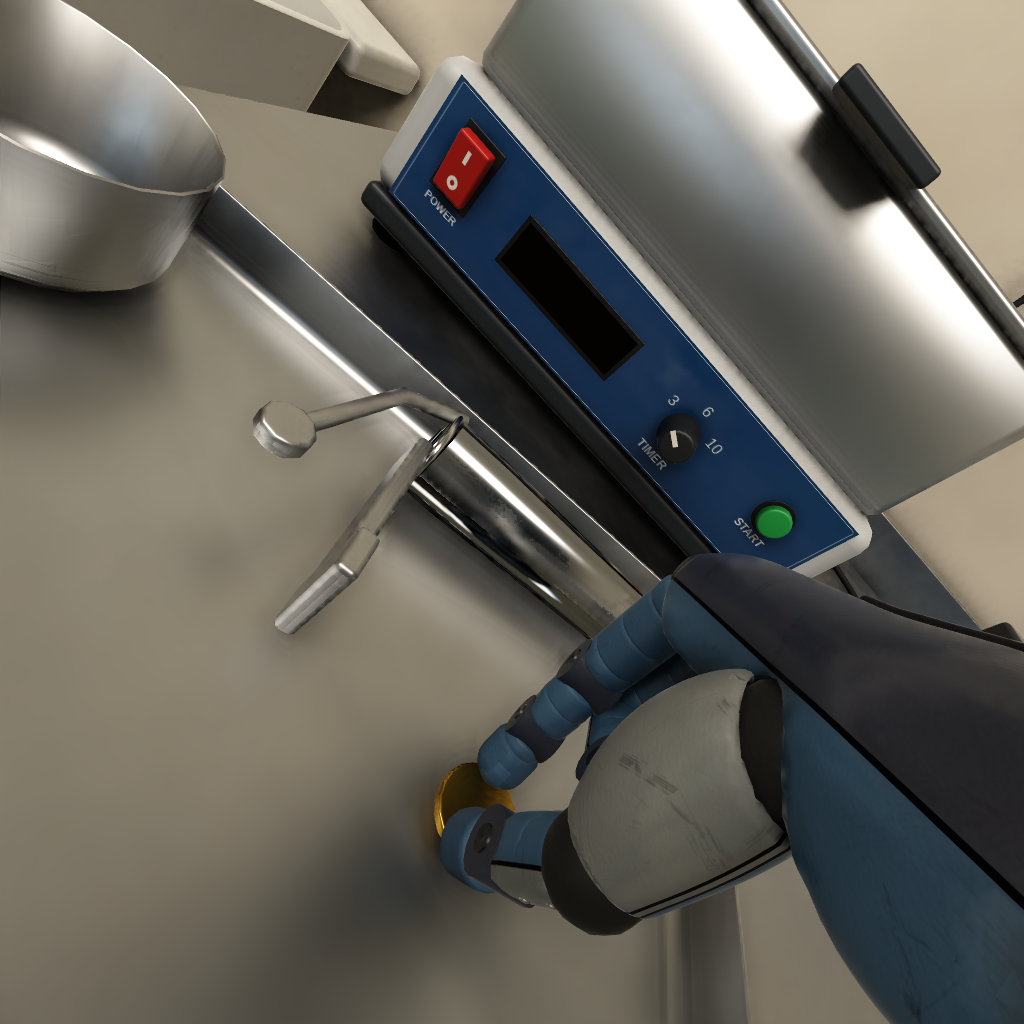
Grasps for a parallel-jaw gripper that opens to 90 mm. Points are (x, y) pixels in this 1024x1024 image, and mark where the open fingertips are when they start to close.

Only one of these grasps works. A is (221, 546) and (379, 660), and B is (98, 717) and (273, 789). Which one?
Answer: A

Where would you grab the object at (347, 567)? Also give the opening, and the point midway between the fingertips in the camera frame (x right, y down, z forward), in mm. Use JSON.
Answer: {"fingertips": [[258, 575], [349, 629]], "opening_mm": 26, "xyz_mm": [-51, 23, 138]}

